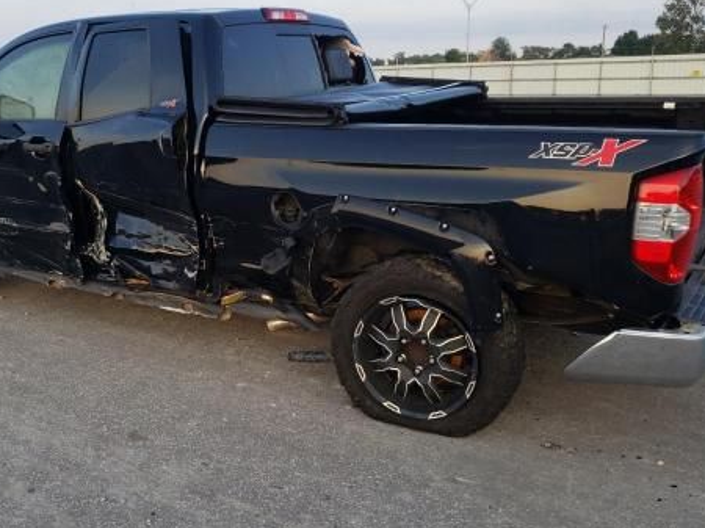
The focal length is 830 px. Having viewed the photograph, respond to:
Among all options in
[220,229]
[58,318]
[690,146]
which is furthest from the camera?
[58,318]

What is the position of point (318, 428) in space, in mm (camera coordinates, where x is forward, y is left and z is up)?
(3946, 162, -785)

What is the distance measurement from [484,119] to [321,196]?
179cm

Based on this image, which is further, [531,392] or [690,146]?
[531,392]

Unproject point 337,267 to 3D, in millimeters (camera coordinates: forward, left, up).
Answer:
(4117, 76, -15)

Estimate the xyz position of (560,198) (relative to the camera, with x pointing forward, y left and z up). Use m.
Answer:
(3.33, -0.82, 0.26)

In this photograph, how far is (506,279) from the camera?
3586mm

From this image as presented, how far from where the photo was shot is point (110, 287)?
4.81m

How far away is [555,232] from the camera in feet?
11.1

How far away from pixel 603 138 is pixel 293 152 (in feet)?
4.64

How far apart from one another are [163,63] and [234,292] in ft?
4.24

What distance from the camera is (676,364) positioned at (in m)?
3.33

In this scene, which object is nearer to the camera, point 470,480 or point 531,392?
point 470,480

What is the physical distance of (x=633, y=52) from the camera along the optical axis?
243ft

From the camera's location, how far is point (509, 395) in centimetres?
373

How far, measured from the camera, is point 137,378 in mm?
4493

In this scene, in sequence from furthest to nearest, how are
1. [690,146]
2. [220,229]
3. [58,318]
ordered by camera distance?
[58,318]
[220,229]
[690,146]

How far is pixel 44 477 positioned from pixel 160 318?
2121 millimetres

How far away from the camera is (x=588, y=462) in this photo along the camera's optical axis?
366cm

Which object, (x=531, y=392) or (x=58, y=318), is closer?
(x=531, y=392)

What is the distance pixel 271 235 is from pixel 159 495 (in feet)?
4.59

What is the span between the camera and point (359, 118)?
4.11 metres

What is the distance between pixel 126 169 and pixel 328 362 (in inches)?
61.5
